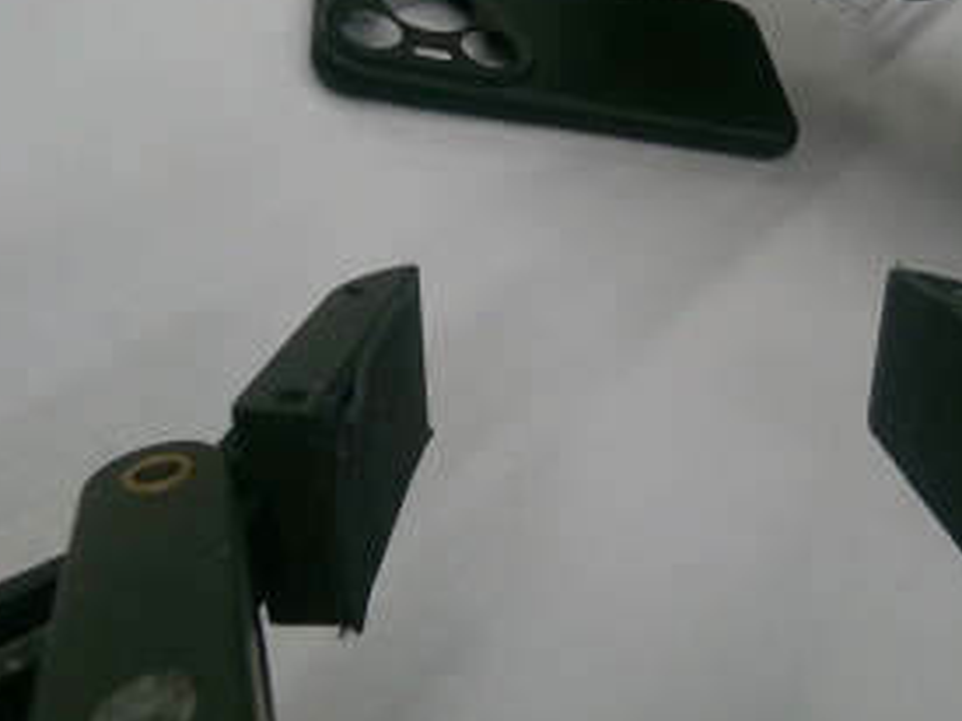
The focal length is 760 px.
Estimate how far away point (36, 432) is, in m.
0.148
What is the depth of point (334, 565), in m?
0.073
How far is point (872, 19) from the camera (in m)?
0.350
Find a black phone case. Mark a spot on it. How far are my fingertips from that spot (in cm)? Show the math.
Where the fingertips would meet: pixel (641, 325), depth ~ 11.2 cm
Black phone case: pixel (603, 54), depth ~ 25.5 cm
Forward = object depth - fingertip depth = 25.5 - 11.2 = 14.3 cm
Right of the fingertips ~ 0.0 cm
Down from the fingertips ~ -8.9 cm
Distance = sqrt(forward**2 + right**2 + down**2) = sqrt(14.3**2 + 0.0**2 + (-8.9)**2) = 16.8 cm
